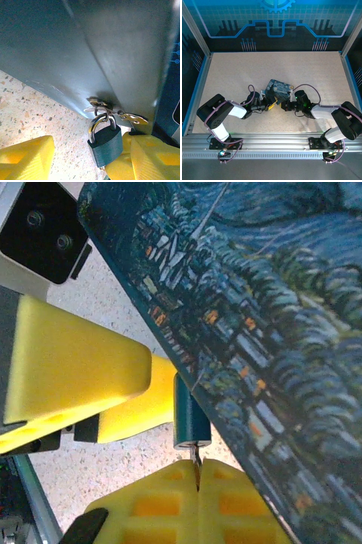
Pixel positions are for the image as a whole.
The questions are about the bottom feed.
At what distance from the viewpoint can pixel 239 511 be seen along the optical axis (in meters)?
0.072

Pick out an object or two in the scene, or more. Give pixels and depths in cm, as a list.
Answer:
- thin key (194, 456): 9.1 cm
- padlock (191, 418): 8.8 cm

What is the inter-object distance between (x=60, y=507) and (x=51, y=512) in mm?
20

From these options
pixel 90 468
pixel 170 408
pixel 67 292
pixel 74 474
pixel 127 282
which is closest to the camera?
pixel 127 282

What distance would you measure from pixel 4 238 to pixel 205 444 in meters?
0.121

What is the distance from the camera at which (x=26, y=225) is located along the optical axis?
0.442 ft

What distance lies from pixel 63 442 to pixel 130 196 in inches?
10.44

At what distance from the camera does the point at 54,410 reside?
3.03 inches

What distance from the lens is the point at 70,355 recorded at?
8.1 cm

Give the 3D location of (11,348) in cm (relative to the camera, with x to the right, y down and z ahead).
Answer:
(-4.3, -0.4, 7.6)

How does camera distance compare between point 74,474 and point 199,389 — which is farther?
point 74,474

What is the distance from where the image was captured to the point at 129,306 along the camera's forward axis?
25.1 cm

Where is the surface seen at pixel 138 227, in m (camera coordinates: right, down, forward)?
(-0.013, -0.041, 0.090)

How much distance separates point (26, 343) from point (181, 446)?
53mm

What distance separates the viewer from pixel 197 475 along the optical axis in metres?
0.079

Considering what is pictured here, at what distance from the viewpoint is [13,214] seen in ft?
0.422

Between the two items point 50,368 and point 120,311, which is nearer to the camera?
point 50,368

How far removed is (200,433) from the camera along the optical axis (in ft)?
0.287
